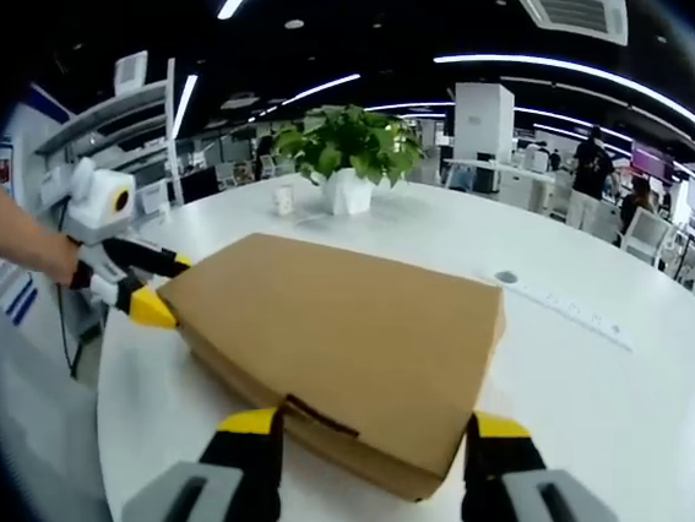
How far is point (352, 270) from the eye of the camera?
0.199 metres

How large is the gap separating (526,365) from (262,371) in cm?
24.9

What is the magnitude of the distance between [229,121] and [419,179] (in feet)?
16.050

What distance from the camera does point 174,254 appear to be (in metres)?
0.256

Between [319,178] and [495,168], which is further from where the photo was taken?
[495,168]

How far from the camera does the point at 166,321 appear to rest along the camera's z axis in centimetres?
17.6

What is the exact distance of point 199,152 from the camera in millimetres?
5258

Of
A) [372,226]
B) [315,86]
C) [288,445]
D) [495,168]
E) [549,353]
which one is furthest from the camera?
[315,86]

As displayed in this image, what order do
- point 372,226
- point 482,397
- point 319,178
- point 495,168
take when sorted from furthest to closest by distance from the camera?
point 495,168, point 319,178, point 372,226, point 482,397

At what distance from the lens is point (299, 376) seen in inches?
4.51

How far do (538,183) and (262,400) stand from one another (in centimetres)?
316.1

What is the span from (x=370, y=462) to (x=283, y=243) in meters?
0.219

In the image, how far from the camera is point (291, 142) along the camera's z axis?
23.83 inches

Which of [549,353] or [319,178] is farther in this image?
[319,178]

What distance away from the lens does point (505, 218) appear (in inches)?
25.89

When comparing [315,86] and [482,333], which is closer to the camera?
[482,333]

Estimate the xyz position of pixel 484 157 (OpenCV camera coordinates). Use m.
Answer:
(2.617, -2.133, 4.270)

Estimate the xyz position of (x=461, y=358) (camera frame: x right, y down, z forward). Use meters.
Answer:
(0.058, 0.049, 0.115)

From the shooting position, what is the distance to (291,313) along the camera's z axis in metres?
0.160

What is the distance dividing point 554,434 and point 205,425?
313 mm

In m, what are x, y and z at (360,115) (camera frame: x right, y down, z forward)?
(0.025, -0.353, 0.551)

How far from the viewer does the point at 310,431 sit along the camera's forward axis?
105mm

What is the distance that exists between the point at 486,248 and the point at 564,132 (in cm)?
676.5
